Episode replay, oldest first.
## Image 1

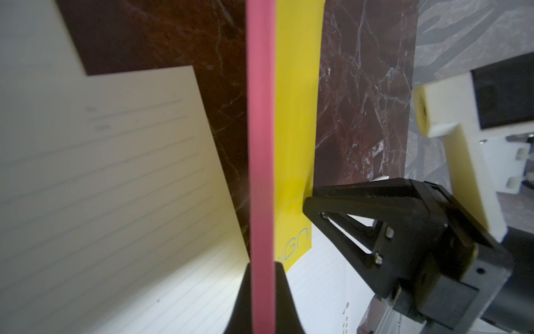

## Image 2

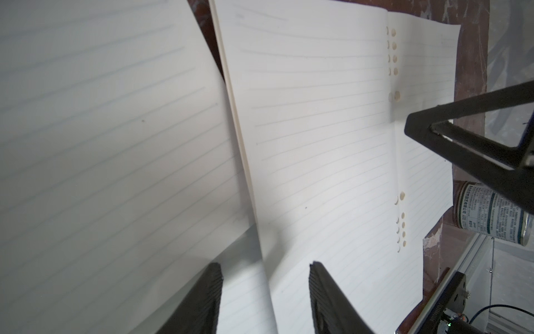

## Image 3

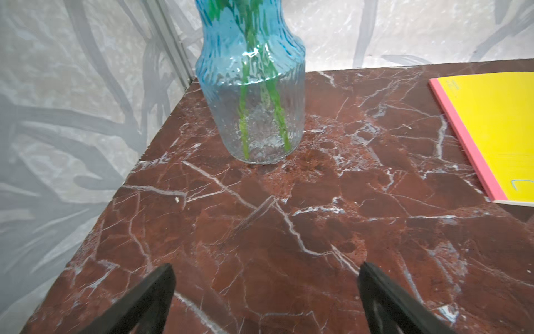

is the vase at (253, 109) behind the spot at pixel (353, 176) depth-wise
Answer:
no
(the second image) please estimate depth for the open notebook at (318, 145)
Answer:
~12.1 cm
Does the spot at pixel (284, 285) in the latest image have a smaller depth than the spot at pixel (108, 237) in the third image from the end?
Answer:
no
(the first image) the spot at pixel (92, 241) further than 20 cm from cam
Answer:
no
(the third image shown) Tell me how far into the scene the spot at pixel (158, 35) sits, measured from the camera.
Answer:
~38.6 cm
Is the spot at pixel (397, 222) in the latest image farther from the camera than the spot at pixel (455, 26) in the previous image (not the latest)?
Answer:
no
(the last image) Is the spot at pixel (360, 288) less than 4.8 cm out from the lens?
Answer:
no
